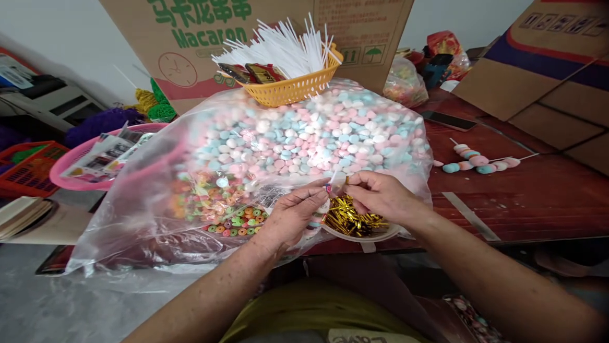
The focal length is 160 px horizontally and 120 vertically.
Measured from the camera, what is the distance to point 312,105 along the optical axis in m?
0.397

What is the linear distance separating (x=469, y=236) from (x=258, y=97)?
464 mm

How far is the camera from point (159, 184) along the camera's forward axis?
31.1 centimetres

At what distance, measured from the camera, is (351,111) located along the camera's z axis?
402mm

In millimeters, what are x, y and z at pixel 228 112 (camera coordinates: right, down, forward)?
(-186, -189, 387)

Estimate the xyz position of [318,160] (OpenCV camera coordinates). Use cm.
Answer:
(3.2, -3.5, 40.3)

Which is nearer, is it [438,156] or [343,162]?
[343,162]

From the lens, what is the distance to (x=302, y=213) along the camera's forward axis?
0.643 ft

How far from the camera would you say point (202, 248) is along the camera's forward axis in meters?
0.300

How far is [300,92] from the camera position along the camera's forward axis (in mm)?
360

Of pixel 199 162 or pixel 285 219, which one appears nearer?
pixel 285 219

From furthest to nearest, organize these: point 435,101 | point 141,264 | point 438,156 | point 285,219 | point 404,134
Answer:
point 435,101 → point 438,156 → point 404,134 → point 141,264 → point 285,219

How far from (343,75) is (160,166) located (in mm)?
577

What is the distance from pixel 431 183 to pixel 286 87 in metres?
0.435

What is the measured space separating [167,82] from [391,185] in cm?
69.7

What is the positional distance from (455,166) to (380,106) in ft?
0.873

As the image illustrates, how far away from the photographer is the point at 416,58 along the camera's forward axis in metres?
0.840

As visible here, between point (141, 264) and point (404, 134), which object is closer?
point (141, 264)

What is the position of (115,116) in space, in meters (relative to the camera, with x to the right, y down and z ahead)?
(-1.740, -0.673, 1.370)

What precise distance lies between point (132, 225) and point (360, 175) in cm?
40.4

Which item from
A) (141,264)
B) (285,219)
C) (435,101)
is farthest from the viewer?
(435,101)

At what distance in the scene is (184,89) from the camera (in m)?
0.492

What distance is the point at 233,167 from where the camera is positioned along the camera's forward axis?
1.119 ft
